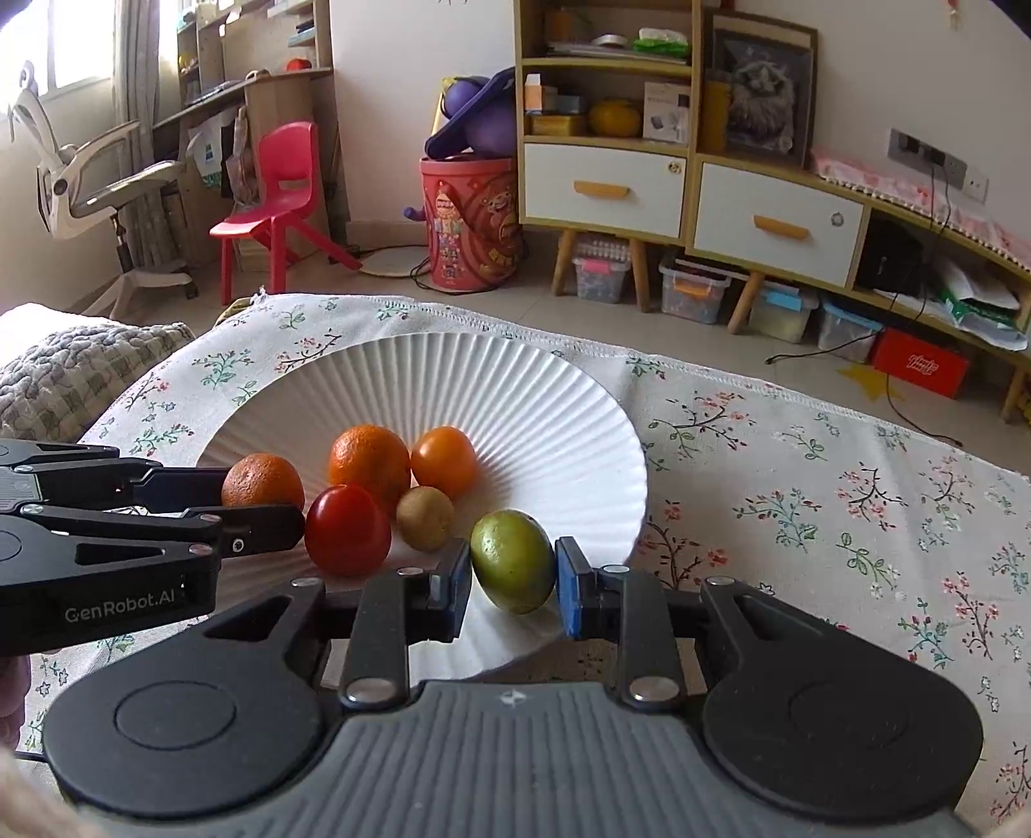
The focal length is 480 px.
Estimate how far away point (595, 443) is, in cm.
21.5
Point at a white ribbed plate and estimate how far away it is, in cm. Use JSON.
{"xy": [556, 446], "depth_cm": 22.6}
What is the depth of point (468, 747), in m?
0.045
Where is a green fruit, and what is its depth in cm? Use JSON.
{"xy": [513, 559], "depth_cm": 12.9}
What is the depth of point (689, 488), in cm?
23.7
